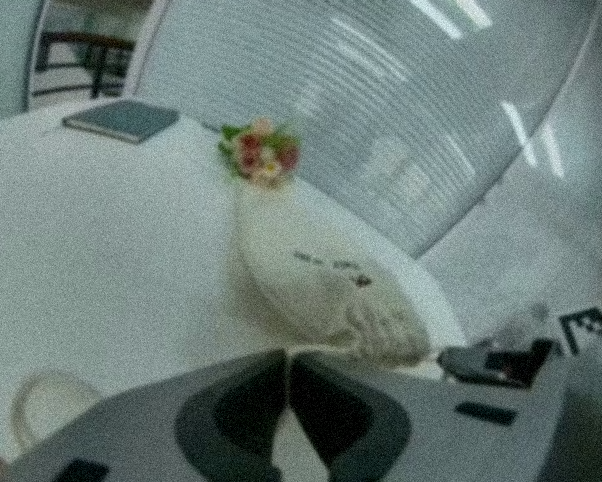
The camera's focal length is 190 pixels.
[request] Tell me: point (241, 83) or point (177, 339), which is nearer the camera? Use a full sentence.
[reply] Point (241, 83) and point (177, 339) differ in depth, and the closer of them is point (177, 339).
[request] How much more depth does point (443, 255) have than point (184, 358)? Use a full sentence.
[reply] Depth-wise, point (443, 255) exceeds point (184, 358) by 550 mm.
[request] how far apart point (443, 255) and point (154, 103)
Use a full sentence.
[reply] A string stretched from point (443, 255) to point (154, 103) would measure 1092 mm.
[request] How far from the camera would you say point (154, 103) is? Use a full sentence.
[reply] Measured from the camera, point (154, 103) is 397 mm away.
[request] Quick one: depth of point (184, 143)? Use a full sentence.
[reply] The camera is separated from point (184, 143) by 292 mm.
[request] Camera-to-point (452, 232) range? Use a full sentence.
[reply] From the look of it, point (452, 232) is 580 mm from the camera.
